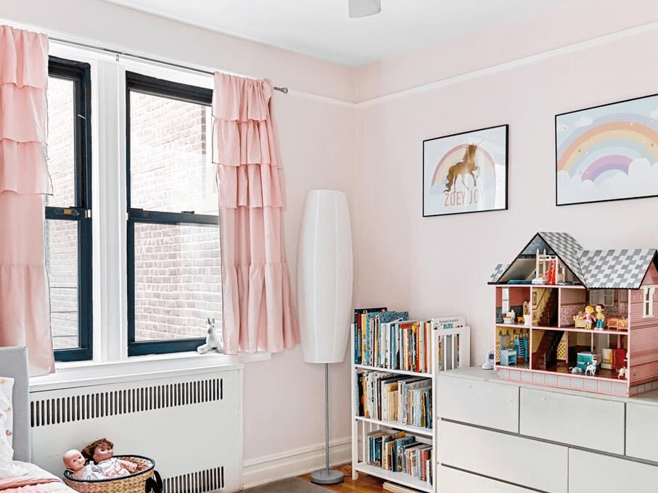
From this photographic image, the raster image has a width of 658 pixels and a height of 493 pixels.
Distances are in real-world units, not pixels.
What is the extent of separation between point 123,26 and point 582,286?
2538 millimetres

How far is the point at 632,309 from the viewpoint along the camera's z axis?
8.92ft

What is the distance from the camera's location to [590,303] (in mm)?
3063

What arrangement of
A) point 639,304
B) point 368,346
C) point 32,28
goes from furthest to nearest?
point 368,346 > point 32,28 > point 639,304

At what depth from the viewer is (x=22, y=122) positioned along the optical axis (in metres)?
3.17

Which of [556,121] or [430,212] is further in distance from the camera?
[430,212]

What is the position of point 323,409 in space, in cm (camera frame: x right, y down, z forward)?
(-2, 104, 431)

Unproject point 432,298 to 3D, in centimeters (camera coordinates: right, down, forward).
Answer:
(61, 31, 399)

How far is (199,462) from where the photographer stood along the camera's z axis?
3683mm

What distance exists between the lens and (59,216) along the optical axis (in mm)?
3425

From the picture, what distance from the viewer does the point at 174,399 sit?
362cm

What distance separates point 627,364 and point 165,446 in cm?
231

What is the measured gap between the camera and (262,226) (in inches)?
155

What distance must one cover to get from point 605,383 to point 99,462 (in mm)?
2293

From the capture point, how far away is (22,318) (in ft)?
10.2

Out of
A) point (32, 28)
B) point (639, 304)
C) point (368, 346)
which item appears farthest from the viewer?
point (368, 346)

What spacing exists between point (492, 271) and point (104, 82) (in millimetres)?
2185

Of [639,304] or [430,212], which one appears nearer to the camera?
[639,304]

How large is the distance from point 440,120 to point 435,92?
0.56ft

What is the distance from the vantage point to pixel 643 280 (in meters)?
2.72

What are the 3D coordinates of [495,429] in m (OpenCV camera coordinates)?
(0.78, 0.86, 3.10)

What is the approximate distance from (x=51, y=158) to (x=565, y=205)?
2486mm

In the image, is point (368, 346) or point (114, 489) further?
point (368, 346)
